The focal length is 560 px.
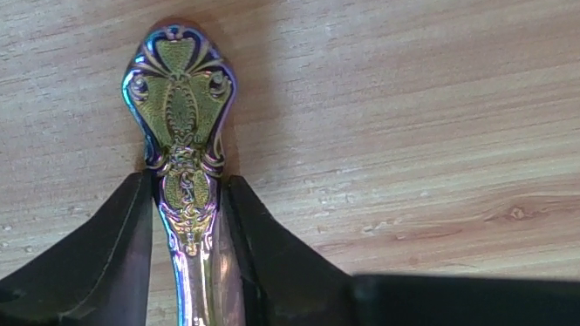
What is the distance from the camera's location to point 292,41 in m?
0.131

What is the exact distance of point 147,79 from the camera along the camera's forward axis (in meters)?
0.128

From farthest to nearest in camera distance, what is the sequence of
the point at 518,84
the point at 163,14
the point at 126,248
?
the point at 518,84, the point at 163,14, the point at 126,248

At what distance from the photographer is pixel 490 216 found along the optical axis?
0.556 ft

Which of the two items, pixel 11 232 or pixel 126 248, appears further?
pixel 11 232

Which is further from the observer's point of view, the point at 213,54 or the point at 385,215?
the point at 385,215

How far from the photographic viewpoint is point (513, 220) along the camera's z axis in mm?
171

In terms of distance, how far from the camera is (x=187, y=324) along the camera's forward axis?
15.2 cm

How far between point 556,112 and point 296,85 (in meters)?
0.065

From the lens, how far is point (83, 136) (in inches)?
5.39

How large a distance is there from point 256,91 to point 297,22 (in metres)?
0.019

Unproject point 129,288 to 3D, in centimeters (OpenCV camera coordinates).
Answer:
(-2.8, 2.1, 9.5)

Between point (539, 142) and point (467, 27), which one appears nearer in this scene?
point (467, 27)

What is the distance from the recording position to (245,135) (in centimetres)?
14.4

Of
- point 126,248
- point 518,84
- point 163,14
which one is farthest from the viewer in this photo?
point 518,84

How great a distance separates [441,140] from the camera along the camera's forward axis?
152 mm

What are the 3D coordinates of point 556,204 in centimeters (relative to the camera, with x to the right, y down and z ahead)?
(7.1, 1.1, 17.0)

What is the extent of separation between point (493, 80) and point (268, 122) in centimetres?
5.4

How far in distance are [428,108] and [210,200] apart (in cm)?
5.8

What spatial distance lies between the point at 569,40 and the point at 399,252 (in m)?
0.071

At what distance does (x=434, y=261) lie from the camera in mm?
177

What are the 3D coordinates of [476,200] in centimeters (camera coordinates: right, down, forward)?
(4.9, 1.0, 16.5)
